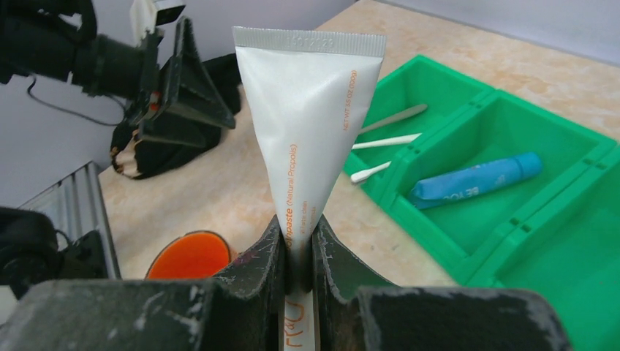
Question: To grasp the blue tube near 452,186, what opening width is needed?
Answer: 3.2 centimeters

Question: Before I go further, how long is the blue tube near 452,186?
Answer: It's about 14.6 centimeters long.

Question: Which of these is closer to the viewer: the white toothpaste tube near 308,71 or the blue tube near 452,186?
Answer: The white toothpaste tube is nearer.

